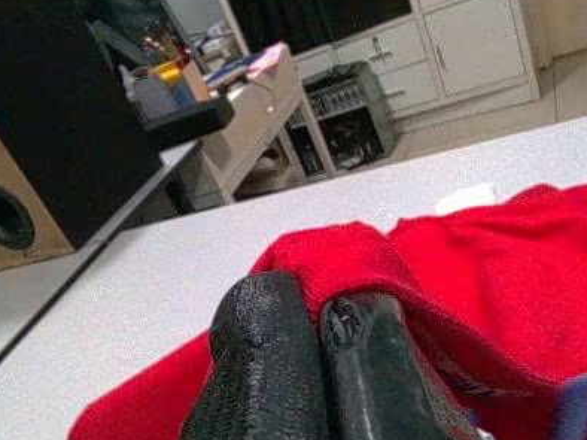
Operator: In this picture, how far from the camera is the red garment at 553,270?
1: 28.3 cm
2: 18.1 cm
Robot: 1
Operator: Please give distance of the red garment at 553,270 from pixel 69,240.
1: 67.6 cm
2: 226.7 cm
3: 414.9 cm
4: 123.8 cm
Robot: 1
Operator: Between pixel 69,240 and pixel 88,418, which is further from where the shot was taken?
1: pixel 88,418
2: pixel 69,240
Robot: 2
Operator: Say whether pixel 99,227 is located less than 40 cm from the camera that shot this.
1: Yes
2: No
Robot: 2
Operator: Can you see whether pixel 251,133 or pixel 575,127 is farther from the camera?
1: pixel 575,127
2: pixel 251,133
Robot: 2
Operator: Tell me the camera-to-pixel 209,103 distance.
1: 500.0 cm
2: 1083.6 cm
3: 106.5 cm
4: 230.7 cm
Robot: 3
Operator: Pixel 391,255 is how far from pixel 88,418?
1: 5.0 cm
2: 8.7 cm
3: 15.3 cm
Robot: 2
